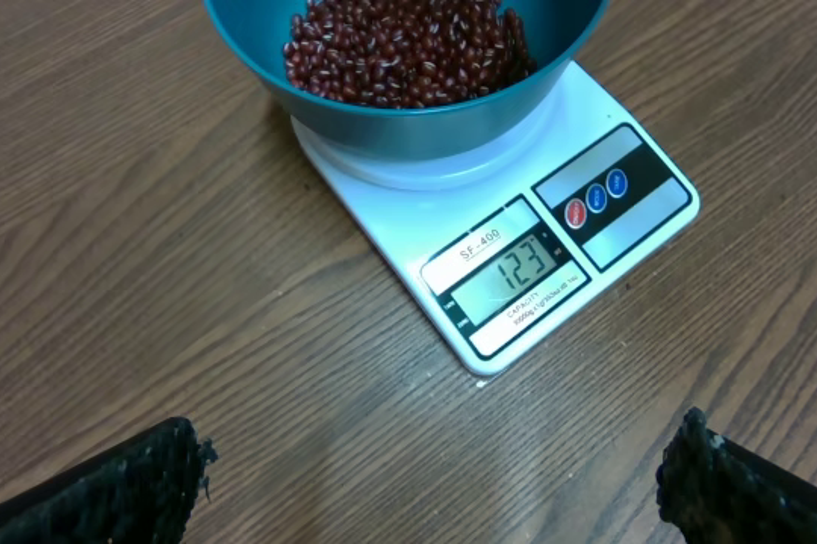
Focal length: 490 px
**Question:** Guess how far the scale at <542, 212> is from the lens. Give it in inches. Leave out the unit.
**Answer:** 9.7

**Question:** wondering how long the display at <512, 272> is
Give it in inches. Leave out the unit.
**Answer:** 2.0

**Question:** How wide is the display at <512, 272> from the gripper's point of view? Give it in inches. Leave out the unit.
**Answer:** 0.8

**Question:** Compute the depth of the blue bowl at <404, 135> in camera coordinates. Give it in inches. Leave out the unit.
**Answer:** 7.4

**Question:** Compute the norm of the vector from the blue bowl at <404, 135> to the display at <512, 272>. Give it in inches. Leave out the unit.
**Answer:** 3.4

